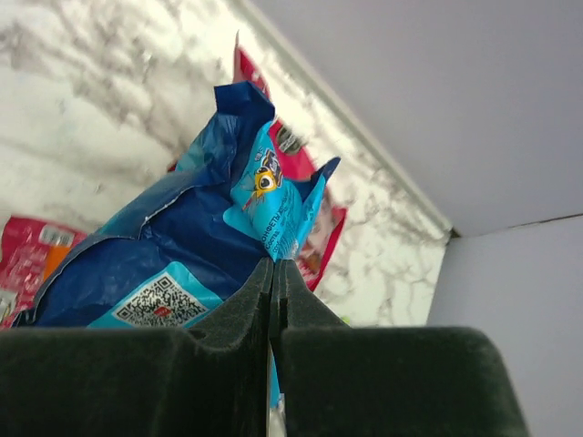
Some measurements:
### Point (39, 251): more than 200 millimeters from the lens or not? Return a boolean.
True

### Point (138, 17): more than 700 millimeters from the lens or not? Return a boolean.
False

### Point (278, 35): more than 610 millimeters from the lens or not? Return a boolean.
False

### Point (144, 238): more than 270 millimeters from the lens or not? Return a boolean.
False

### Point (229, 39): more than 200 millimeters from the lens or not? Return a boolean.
True

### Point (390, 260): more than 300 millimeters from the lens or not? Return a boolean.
True

